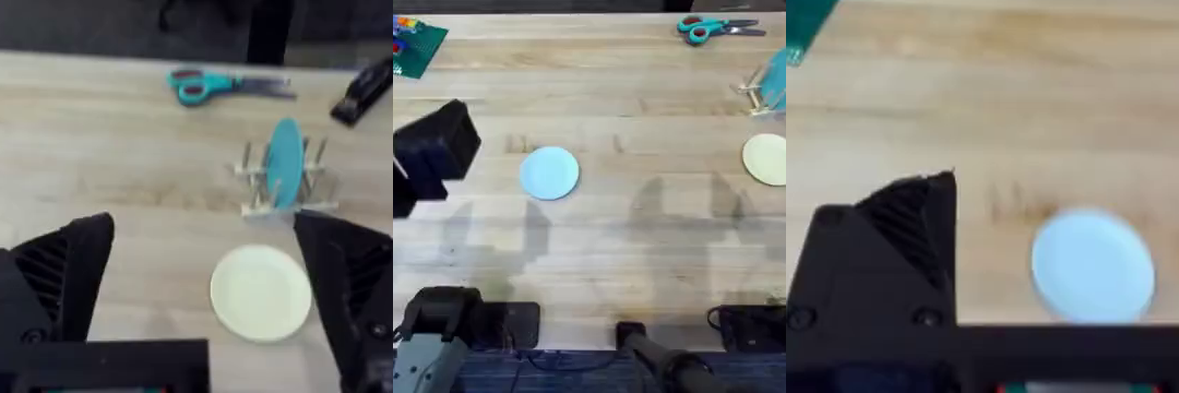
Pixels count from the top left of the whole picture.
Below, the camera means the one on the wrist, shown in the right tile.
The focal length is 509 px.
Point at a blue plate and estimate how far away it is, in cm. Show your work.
Location: (1092, 264)
Edges: (1031, 266), (1152, 266)
Size in the image = 1152 − 1031 = 121 px
Actual size ≈ 11.5 cm
Distance = focal length × actual size / size in the image = 509 × 11.5 / 121 = 48.4 cm
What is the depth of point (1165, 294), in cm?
47.3
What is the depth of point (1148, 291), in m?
0.465
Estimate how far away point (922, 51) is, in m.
0.631
